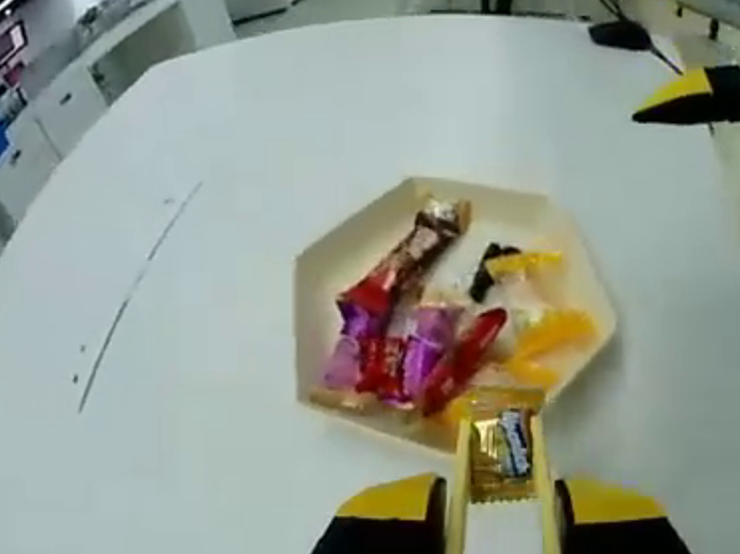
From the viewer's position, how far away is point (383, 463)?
240 mm

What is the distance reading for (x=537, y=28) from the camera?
53.9cm

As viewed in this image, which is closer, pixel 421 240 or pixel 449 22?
pixel 421 240

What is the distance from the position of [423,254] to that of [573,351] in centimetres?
12.4

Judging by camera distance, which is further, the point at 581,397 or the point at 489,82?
the point at 489,82

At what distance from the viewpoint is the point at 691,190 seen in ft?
0.959

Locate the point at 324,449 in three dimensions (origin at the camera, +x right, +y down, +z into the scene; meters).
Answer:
(-0.034, 0.108, 0.256)

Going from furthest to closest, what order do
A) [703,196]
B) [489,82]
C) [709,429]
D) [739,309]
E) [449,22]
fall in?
1. [449,22]
2. [489,82]
3. [703,196]
4. [739,309]
5. [709,429]

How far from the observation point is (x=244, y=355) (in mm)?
315

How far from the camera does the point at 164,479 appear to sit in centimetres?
27.3

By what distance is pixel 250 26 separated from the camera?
3.535m

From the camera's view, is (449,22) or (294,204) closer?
(294,204)

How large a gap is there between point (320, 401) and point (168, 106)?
0.686 meters

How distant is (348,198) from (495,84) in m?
0.235

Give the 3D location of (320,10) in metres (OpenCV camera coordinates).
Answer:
(-0.618, -2.349, 3.255)

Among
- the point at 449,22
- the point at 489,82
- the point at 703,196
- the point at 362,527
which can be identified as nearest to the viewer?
the point at 362,527

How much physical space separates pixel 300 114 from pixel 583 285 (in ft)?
1.340

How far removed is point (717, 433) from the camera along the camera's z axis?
0.594ft

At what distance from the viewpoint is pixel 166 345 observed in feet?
1.133

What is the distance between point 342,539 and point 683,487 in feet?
0.718

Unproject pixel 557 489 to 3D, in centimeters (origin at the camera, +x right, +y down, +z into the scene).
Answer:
(4.6, 5.7, 9.3)

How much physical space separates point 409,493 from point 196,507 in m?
0.239

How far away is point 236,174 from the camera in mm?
463
